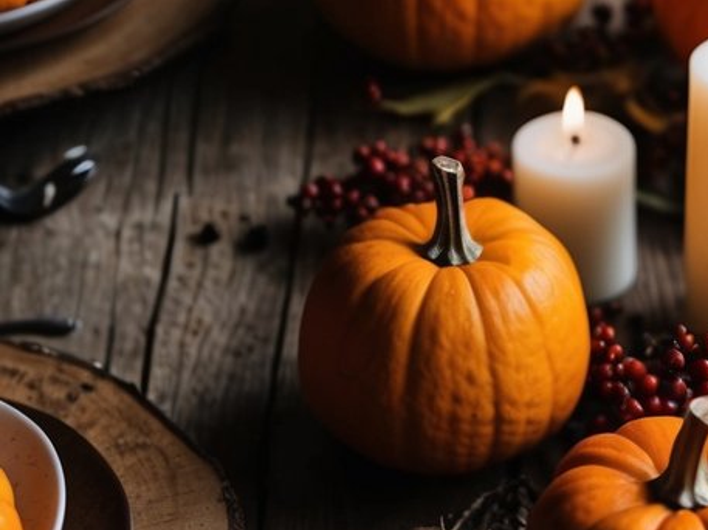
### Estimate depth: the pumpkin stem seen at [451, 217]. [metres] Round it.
1.5 m

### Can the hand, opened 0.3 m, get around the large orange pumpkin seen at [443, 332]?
yes

